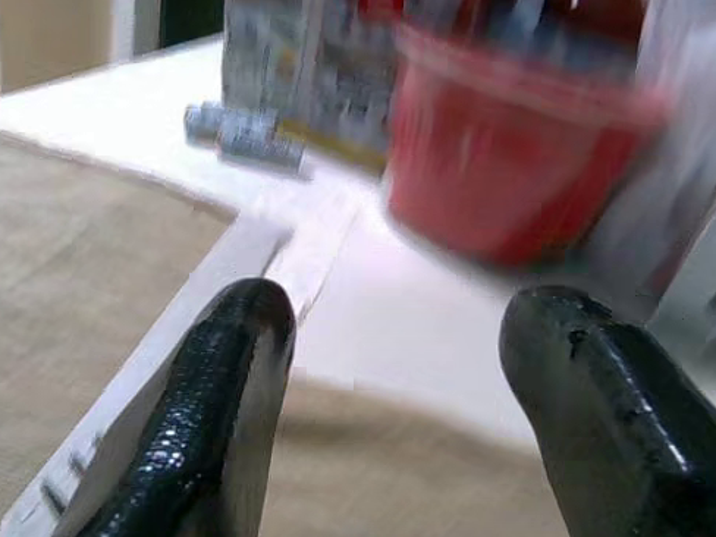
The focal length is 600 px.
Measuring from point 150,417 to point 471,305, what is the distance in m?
0.203

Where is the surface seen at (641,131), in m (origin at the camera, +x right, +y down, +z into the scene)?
(0.118, -0.057, 0.246)

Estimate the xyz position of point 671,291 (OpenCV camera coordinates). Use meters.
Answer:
(0.136, 0.010, 0.256)

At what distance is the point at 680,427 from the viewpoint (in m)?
0.062

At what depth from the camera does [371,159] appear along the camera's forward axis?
1.173 ft

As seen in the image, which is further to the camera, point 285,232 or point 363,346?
point 285,232

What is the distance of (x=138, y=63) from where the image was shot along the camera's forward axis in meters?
0.438

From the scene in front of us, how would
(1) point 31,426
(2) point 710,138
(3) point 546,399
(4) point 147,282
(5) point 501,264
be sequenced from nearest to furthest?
(3) point 546,399 → (1) point 31,426 → (4) point 147,282 → (2) point 710,138 → (5) point 501,264

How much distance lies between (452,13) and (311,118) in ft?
0.334

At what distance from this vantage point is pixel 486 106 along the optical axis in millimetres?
242

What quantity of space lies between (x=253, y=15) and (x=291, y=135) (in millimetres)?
75

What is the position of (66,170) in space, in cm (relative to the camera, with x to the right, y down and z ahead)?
(-13.0, -4.4, 26.2)

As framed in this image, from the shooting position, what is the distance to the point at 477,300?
25.7 cm

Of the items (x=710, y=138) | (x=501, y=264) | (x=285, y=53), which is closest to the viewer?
(x=710, y=138)

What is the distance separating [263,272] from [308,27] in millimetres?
178

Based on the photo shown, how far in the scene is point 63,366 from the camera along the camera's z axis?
0.541 ft

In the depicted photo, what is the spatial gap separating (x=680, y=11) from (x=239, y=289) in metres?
0.253

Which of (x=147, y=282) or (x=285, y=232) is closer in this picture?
(x=147, y=282)

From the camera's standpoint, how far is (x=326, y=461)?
0.159 meters

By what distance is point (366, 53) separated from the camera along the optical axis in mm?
333

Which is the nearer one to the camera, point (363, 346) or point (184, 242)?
point (363, 346)

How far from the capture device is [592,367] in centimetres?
7.3

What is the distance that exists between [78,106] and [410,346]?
25.1 cm
